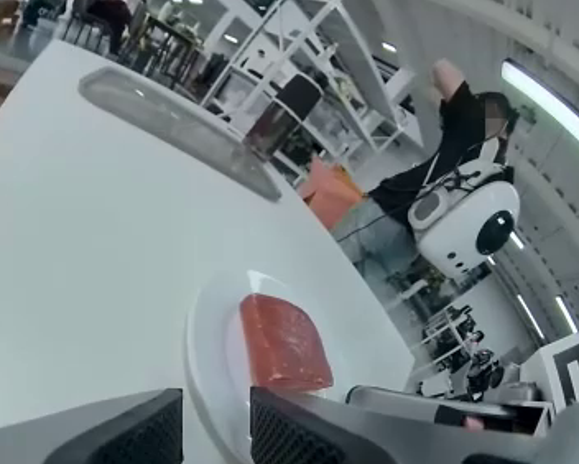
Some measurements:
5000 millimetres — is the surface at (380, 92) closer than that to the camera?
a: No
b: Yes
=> b
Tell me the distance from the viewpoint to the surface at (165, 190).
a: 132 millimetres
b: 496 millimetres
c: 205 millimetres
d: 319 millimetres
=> c
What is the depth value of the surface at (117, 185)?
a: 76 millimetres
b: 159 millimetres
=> b
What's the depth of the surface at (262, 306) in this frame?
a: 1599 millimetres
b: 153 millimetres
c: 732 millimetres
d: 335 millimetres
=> b
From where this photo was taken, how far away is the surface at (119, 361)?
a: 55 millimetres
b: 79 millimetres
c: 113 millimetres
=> b
